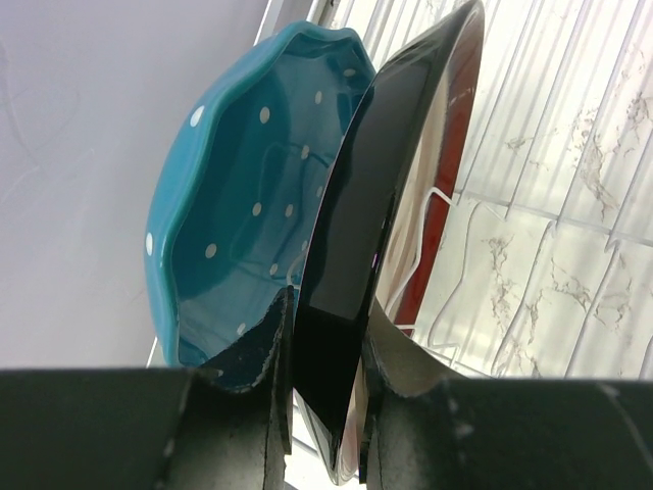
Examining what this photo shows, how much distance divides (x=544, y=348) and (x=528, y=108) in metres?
0.166

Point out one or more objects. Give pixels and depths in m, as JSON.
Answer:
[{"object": "brown-rimmed plate", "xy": [356, 204], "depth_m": 0.102}]

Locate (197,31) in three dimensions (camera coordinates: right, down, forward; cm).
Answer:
(-10.0, -16.0, 29.4)

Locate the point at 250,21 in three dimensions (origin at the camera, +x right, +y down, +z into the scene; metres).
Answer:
(-0.069, -0.189, 0.334)

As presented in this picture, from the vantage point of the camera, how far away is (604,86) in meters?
0.263

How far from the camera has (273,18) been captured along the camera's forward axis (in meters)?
0.350

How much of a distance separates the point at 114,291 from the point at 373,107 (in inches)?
11.31

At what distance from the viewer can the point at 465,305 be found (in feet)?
0.931

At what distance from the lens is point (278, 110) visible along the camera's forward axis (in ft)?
0.545

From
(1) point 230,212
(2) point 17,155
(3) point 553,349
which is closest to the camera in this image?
(1) point 230,212

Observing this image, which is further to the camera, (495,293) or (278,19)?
(278,19)

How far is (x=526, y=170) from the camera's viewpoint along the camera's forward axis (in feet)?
0.906

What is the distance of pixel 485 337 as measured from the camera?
0.277 metres

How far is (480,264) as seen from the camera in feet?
0.927

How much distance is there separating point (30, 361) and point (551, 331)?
35.8cm

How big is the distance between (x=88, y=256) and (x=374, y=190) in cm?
26.5

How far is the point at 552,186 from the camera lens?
269mm

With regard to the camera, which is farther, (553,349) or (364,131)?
(553,349)
